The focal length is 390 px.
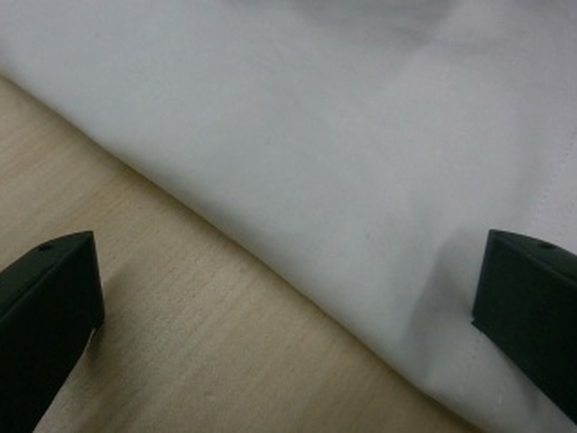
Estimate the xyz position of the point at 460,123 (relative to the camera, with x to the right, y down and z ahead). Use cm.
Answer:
(5.1, -2.8, 12.2)

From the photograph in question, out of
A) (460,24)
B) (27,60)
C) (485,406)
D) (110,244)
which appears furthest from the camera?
(460,24)

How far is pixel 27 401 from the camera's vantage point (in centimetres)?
5.9

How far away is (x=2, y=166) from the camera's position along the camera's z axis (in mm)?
110

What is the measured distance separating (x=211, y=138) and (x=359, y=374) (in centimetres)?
8.0

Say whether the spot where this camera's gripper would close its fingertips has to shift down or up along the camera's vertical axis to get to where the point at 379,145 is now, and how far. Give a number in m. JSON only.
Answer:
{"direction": "up", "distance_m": 0.028}

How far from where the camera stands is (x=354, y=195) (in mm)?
103

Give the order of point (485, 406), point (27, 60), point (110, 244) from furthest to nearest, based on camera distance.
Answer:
point (27, 60) → point (110, 244) → point (485, 406)

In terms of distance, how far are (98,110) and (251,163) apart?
0.053 meters

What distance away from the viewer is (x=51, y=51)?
12.9cm

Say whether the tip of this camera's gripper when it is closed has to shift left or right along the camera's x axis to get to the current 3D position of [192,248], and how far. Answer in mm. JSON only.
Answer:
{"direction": "left", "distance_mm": 27}

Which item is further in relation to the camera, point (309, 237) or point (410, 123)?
point (410, 123)

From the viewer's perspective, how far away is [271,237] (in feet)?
0.325

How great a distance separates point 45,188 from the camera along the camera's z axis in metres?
0.109

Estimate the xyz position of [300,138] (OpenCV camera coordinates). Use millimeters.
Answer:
(3, -25, 124)

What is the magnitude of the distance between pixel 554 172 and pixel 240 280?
9.0cm

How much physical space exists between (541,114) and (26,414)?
0.491ft

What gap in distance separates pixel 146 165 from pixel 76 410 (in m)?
0.068

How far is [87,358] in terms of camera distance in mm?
83

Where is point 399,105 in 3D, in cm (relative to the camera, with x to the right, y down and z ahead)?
(3.5, -3.5, 12.6)

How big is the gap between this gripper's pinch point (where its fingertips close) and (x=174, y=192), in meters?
0.037

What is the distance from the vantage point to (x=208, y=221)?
0.371ft

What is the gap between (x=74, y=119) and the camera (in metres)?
0.120

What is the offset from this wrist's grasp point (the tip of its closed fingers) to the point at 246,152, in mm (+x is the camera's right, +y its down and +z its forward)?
(-13, -27, 7)

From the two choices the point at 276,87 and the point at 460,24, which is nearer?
the point at 276,87

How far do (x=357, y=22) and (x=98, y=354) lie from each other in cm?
13.8

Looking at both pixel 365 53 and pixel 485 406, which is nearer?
pixel 485 406
